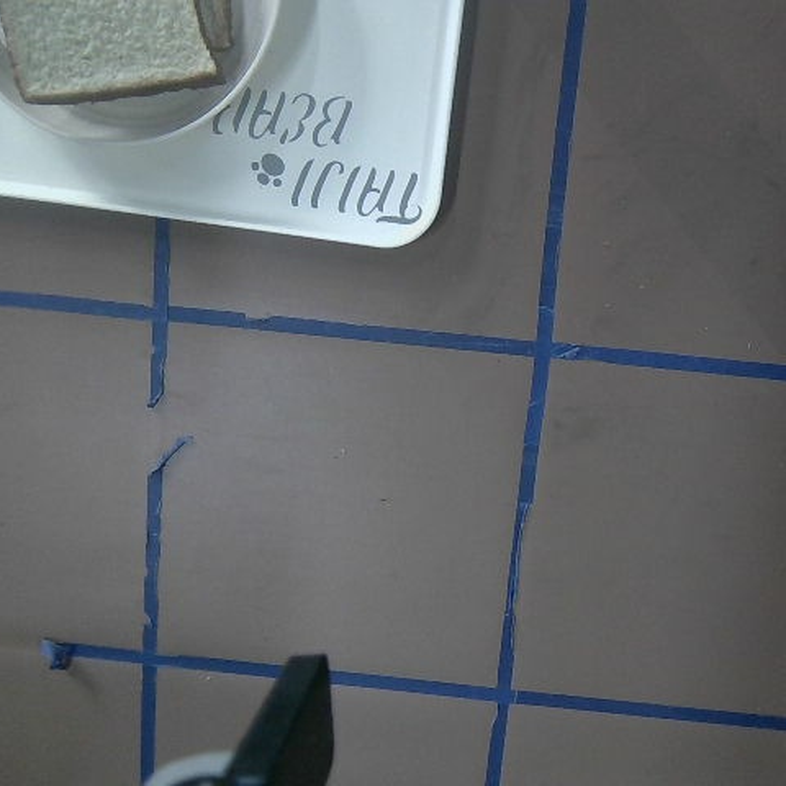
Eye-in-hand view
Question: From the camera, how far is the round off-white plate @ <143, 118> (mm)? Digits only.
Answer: 467

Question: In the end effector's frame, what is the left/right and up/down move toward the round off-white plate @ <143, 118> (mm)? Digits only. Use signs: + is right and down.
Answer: [-233, -191]

